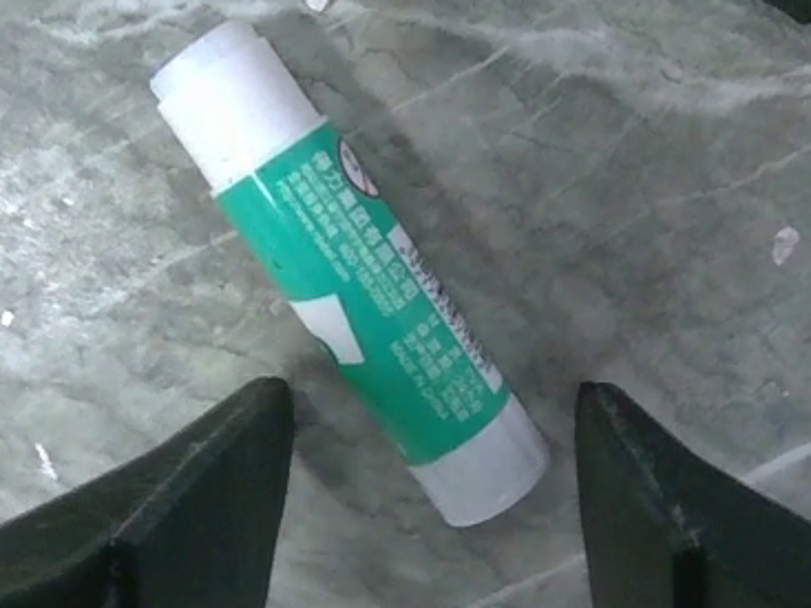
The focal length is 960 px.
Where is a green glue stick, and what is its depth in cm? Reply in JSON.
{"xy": [292, 189], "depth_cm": 12.8}
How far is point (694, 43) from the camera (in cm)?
14.1
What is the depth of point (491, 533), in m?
0.16
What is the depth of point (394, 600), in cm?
16.3
